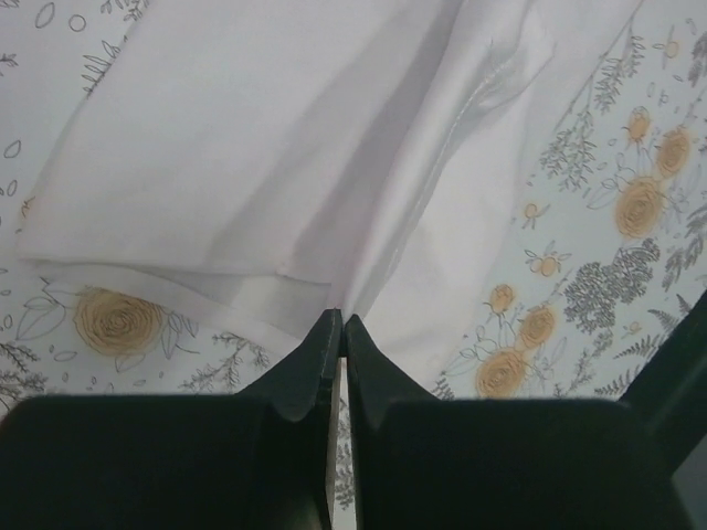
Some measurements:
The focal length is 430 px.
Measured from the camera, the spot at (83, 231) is 19.6 centimeters away.
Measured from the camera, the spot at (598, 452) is 3.1 centimeters away.
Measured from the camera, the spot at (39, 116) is 18.0 centimeters away.
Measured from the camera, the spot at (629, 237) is 29.5 centimeters away.
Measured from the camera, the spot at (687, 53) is 26.7 centimeters away.
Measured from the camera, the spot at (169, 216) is 20.5 centimeters away.
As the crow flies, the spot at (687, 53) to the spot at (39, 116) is 36.0 centimeters.
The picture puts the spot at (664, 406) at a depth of 35.7 centimeters.
